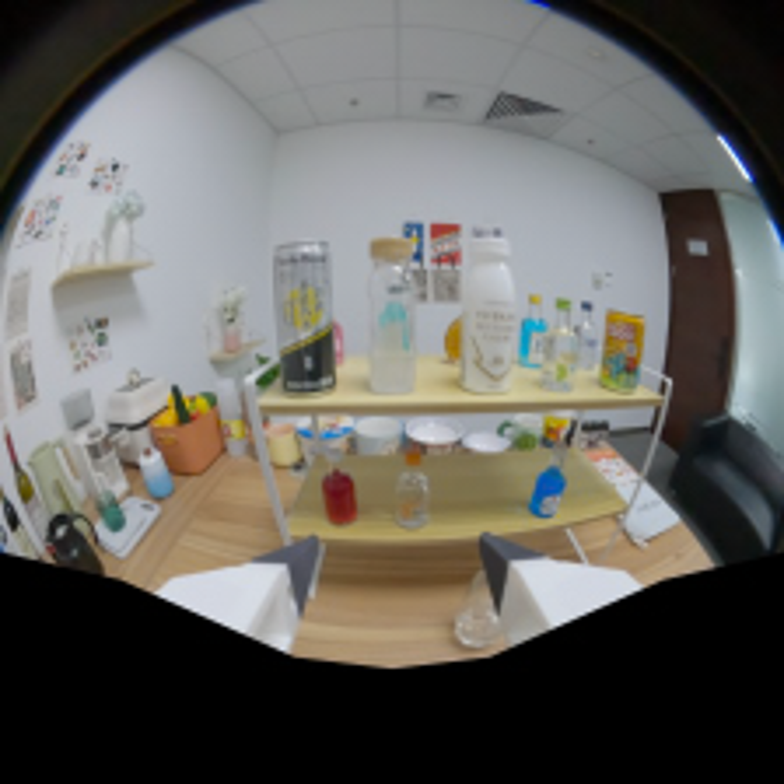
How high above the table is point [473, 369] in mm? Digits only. 354
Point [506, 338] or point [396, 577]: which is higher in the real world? point [506, 338]
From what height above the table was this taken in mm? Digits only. 428
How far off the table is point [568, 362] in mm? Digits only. 362
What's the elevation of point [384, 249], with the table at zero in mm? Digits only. 462
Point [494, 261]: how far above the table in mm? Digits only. 455
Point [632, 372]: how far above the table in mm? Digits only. 357
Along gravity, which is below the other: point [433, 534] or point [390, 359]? point [433, 534]
